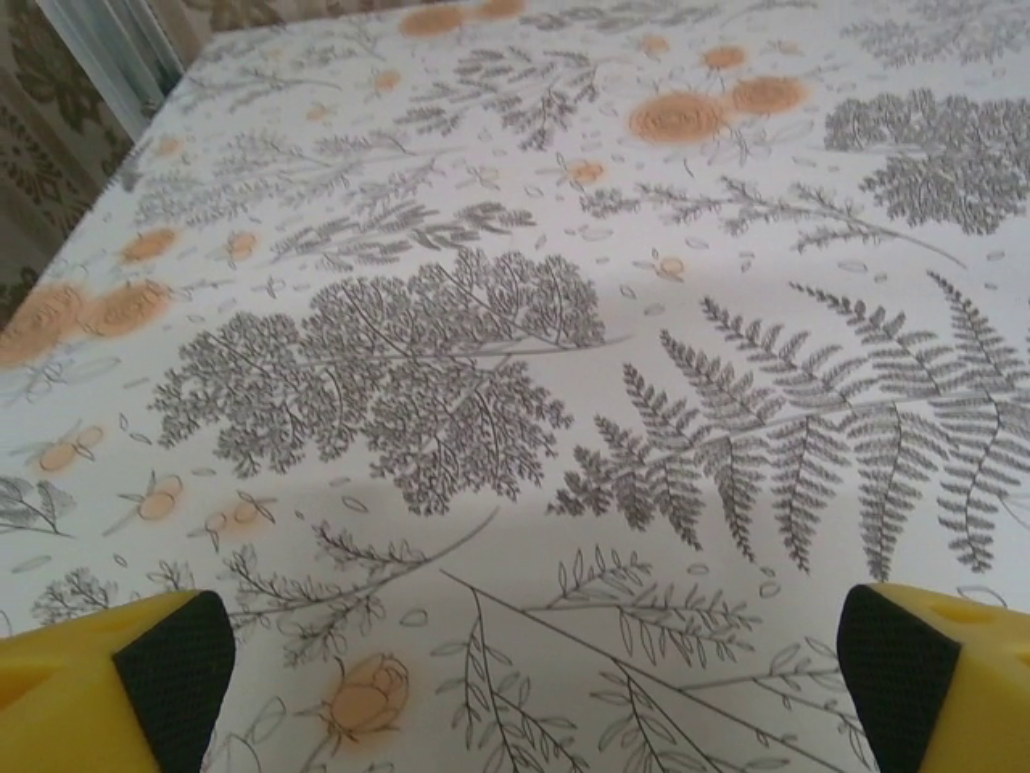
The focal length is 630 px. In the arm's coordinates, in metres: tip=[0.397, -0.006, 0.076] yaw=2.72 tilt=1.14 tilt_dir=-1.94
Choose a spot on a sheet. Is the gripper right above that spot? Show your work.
Sheet: pixel (531, 347)
Going straight down, the gripper lands at: (566, 711)
Offset right in the image ~ -0.005 m
Offset up in the image ~ 0.109 m
Image right, in the arm's axes = (cos(yaw), sin(yaw)) = (cos(2.72), sin(2.72)) = (-0.912, 0.409)
Image up, in the arm's axes = (-sin(yaw), cos(yaw)) = (-0.409, -0.912)
Move = offset right * image right + offset up * image up = -0.005 * (-0.912, 0.409) + 0.109 * (-0.409, -0.912) = (-0.040, -0.101) m
Target = tip + move = (0.397, -0.006) + (-0.040, -0.101) = (0.357, -0.107) m
Length of the move = sqrt((-0.040)**2 + (-0.101)**2) = 0.109 m
Lined up (within 0.02 m)? 0.109 >= 0.02, so no
